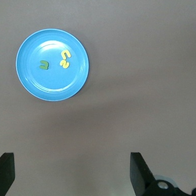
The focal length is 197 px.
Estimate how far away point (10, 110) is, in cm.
58.1
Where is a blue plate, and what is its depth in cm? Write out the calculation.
Position in the image: (30, 80)
Edges: (15, 65), (89, 65)
Size in pixels = 89 − 15 = 74 px
True size ≈ 19.8 cm
Distance = focal length × true size ÷ size in pixels = 197 × 19.8 ÷ 74 = 52.7 cm
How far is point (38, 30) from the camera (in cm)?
51.4
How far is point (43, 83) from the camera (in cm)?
55.7
